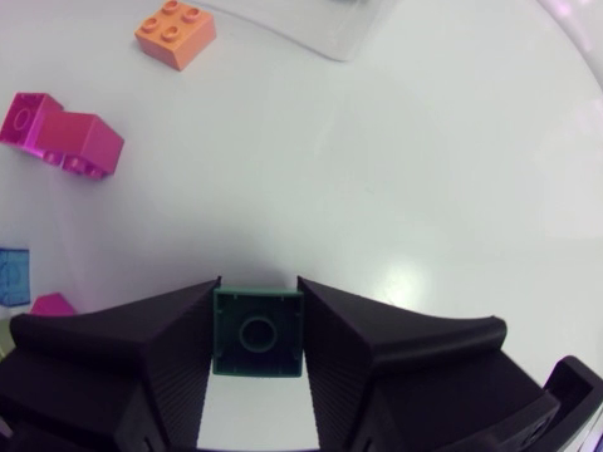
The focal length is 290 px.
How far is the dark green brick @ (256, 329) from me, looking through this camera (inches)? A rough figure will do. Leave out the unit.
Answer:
4
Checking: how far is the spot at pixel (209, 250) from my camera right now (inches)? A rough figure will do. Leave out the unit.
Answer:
5
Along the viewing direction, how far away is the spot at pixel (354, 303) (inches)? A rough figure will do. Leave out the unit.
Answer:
3
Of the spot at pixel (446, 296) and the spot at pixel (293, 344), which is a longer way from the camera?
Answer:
spot at pixel (446, 296)
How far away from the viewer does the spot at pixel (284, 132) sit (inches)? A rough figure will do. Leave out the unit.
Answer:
5
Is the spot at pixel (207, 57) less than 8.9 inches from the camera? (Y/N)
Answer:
Y
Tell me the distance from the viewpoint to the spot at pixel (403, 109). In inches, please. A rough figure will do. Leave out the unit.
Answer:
6
